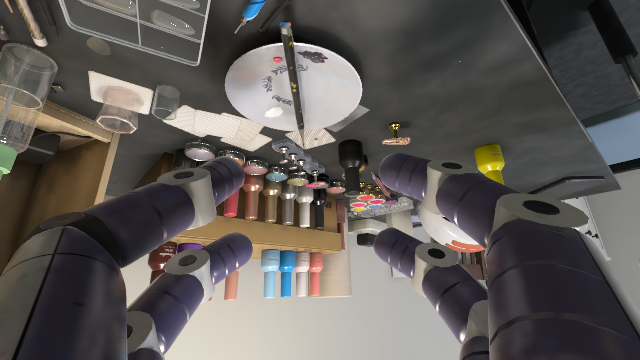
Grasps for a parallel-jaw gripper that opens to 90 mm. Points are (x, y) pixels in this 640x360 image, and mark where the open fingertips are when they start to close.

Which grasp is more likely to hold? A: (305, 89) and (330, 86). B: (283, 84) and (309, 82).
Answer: B

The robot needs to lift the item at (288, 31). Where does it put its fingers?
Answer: [[281, 87], [312, 86]]

